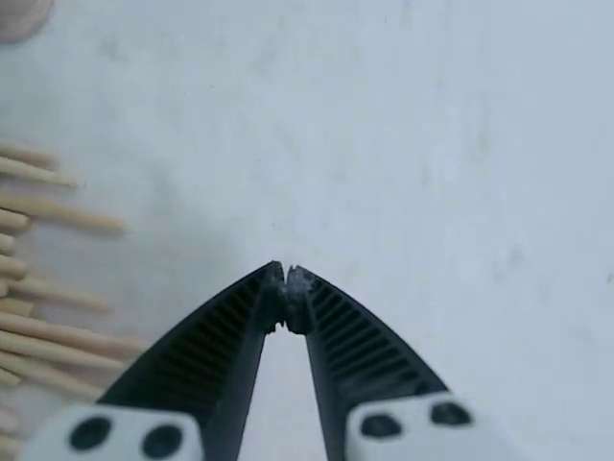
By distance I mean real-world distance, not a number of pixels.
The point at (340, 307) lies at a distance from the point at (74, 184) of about 12.5 cm.
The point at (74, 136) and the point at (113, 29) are 4.9 cm apart.
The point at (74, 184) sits 17.6 cm from the camera.
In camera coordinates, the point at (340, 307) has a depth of 11.3 cm.
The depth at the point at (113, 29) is 18.6 cm.
